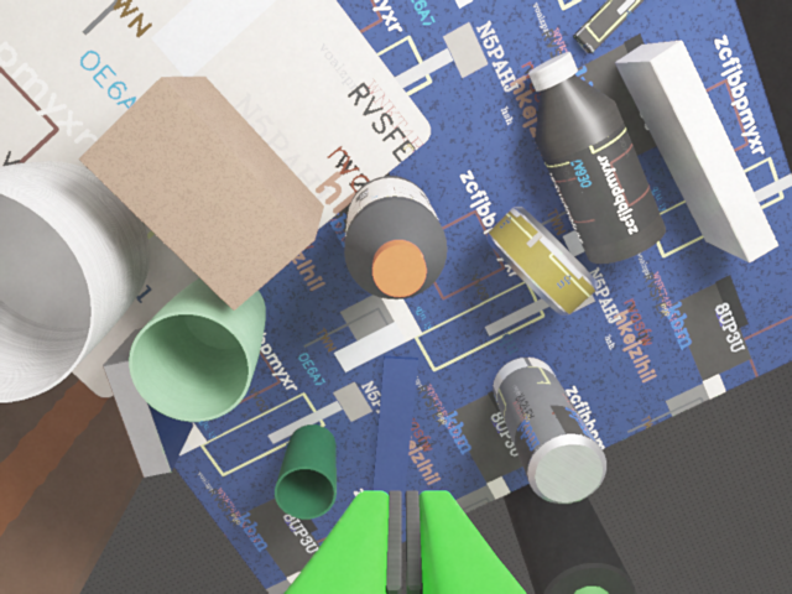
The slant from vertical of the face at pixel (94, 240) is 0 deg.
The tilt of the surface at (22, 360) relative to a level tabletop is 89 deg.
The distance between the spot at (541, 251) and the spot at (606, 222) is 6 centimetres.
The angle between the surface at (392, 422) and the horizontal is 0 deg.
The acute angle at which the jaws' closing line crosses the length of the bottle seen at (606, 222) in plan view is 62 deg.
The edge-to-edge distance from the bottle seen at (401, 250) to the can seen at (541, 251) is 4 centimetres.
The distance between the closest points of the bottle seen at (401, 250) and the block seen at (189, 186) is 2 centimetres.
